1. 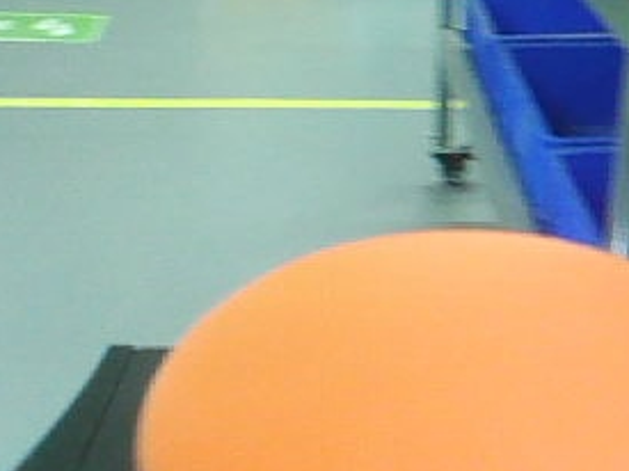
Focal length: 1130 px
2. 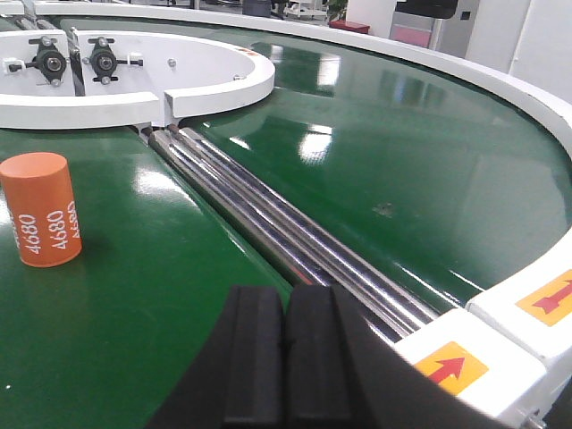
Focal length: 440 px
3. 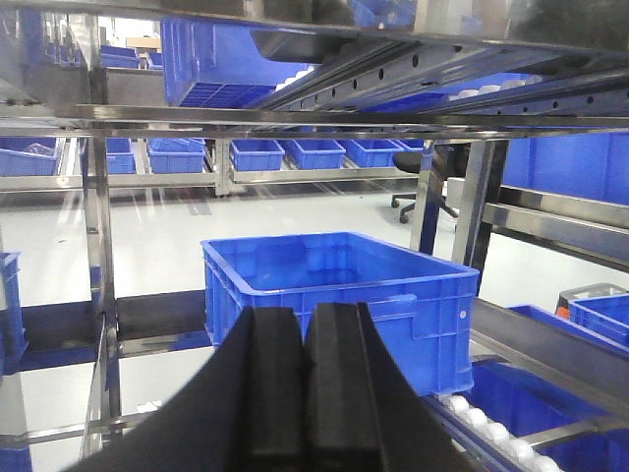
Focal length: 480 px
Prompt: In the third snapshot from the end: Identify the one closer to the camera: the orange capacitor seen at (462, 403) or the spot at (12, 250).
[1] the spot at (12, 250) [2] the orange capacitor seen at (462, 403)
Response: [2]

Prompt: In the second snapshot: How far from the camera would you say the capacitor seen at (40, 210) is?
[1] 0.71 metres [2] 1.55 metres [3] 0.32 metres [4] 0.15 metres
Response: [3]

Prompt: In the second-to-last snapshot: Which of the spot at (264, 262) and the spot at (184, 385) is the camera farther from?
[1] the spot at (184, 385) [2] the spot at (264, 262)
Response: [2]

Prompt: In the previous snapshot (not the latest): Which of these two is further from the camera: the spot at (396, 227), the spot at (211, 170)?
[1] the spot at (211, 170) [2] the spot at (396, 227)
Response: [1]

